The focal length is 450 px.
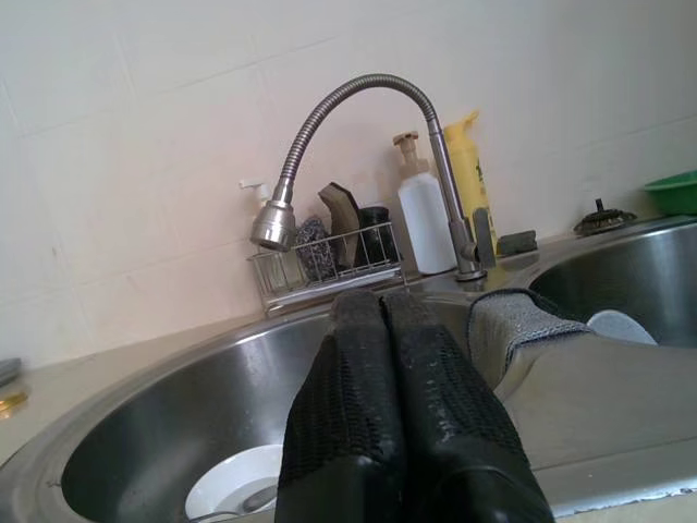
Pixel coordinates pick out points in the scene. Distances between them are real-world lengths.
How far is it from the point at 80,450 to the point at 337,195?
0.376 meters

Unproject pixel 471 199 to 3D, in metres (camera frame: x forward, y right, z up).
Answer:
(0.583, 0.158, 0.080)

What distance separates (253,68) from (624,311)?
0.572 meters

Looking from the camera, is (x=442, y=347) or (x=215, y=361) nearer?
(x=442, y=347)

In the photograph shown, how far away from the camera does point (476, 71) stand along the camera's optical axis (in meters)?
0.597

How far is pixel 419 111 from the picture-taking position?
0.612 m

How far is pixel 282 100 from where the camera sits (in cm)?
62.3

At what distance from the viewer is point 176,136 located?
0.637 meters

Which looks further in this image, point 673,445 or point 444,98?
point 444,98

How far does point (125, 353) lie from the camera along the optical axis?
2.071 ft

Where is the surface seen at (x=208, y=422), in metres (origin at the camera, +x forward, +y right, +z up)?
(0.490, -0.158, -0.179)

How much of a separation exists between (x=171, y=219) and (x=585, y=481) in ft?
2.032

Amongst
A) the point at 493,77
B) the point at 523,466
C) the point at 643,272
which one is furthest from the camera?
the point at 493,77

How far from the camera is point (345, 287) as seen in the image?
578 mm

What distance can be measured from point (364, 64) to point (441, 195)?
21.6 cm

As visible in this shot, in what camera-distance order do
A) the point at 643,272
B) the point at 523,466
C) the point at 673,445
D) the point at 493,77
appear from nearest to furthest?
1. the point at 523,466
2. the point at 673,445
3. the point at 643,272
4. the point at 493,77

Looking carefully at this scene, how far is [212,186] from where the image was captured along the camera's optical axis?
2.113 feet

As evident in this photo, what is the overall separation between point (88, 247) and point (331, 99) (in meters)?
0.455

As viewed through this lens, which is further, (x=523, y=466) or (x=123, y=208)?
(x=123, y=208)

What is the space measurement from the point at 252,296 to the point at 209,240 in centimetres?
10.4

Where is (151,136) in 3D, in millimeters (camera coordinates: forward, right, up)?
(639, -288, 180)

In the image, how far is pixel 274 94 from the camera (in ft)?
2.041

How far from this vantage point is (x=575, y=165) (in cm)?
60.9
